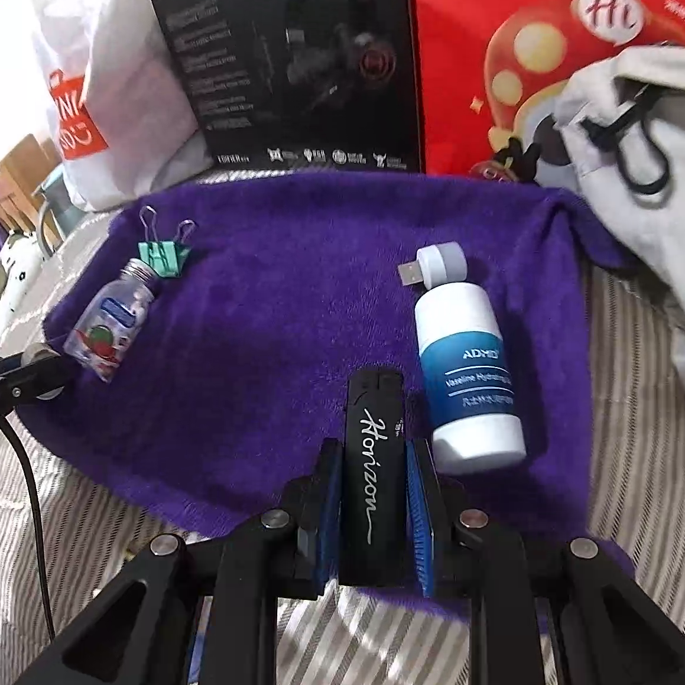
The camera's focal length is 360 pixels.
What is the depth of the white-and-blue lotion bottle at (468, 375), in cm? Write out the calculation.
Actual size ≈ 3.2 cm
Edges: (424, 385), (507, 368)
Size in the image = √((507 - 424)² + (385 - 368)²) = 85 px
Distance from the camera = focal length × actual size / size in the image = 360 × 3.2 / 85 = 13.6 cm
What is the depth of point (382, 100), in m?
0.198
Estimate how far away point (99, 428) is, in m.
0.173
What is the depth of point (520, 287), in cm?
17.8
